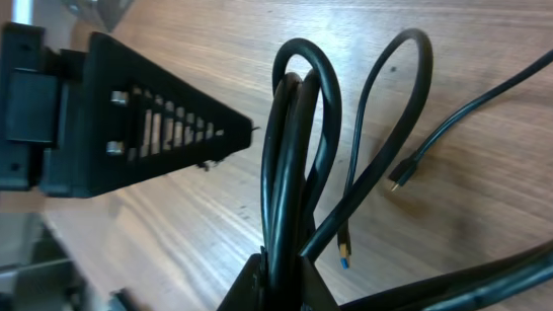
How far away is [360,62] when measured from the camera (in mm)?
287

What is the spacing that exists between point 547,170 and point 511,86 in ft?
0.193

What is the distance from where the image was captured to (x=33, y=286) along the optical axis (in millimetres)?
2092

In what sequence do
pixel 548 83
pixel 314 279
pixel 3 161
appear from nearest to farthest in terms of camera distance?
pixel 314 279, pixel 3 161, pixel 548 83

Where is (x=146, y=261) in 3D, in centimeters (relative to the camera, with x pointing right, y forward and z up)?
(-18.9, 48.3, -15.5)

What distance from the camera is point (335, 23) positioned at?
0.305 metres

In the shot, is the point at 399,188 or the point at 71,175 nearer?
the point at 71,175

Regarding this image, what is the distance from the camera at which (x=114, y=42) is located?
13.1cm

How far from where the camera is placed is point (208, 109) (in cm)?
15.3

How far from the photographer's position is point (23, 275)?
6.733ft

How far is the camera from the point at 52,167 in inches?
4.92

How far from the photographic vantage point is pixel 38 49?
0.125 metres

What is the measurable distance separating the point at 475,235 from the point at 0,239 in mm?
2523

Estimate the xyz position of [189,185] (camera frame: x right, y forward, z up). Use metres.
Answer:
(-0.111, 0.427, -0.039)

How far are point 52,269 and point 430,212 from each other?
259.3 centimetres

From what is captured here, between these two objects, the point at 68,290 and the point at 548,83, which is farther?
the point at 68,290

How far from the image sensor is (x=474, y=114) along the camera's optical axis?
0.230m

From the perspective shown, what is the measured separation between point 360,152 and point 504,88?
0.374ft

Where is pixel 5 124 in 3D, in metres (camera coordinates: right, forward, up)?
(-0.101, 0.123, 0.012)

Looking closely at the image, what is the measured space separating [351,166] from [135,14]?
46.3 centimetres

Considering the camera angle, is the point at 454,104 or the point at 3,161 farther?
the point at 454,104

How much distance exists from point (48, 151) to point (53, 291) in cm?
262.2

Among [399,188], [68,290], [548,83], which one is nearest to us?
[548,83]
